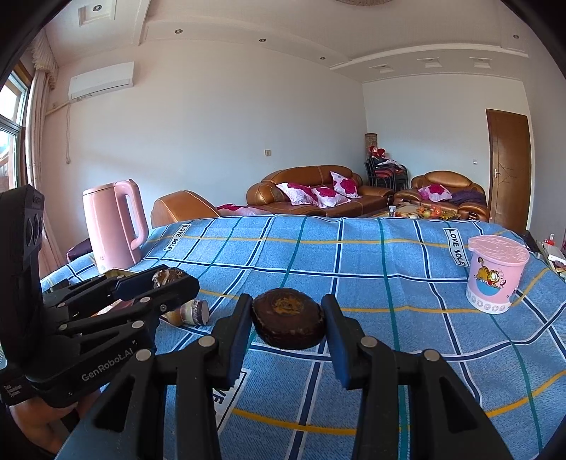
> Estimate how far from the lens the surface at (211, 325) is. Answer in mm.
250 mm
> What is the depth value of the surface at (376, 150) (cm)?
359.1 cm
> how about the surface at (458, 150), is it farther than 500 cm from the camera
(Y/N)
N
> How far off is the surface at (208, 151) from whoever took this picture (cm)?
229.4 cm
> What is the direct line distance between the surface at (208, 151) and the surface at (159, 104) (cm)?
86.9 cm
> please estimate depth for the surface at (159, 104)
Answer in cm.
175.4 cm
